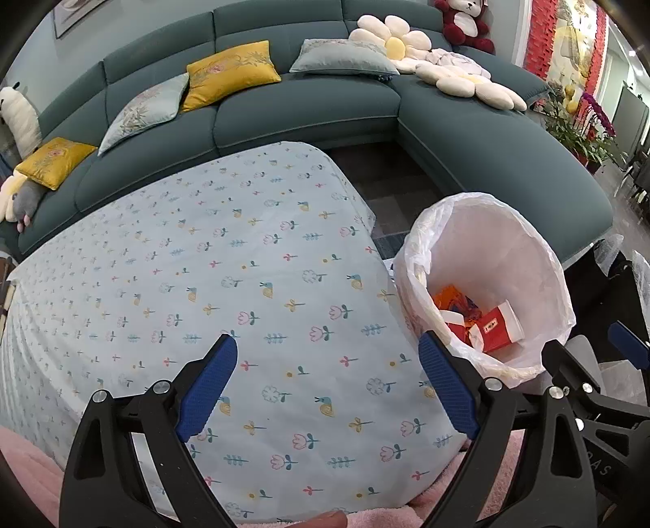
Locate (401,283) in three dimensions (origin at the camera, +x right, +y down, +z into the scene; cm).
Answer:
(8.1, 2.0, 25.6)

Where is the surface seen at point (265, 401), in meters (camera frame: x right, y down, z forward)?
(-0.056, 0.128, 0.204)

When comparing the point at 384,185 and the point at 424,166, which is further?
the point at 384,185

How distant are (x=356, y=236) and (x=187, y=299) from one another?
0.726ft

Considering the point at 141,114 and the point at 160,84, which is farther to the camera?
the point at 160,84

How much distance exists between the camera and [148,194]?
400 millimetres

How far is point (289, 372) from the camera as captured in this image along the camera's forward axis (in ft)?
0.72

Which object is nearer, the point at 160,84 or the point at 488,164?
the point at 488,164

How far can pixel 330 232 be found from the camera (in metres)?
0.31

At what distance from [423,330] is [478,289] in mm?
254

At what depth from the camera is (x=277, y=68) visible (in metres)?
0.93

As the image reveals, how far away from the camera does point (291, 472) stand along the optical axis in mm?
164

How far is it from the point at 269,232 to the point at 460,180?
0.55 meters

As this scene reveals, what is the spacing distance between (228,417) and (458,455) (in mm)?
229

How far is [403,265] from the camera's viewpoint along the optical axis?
255 mm

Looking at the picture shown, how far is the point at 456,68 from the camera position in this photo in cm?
84.5

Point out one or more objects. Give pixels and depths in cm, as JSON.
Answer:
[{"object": "teal corner sofa", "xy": [308, 109], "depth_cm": 74.0}, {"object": "white bag", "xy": [528, 260], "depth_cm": 29.4}, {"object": "flower-print tablecloth", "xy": [202, 264], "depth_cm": 29.5}]

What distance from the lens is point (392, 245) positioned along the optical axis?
848 millimetres
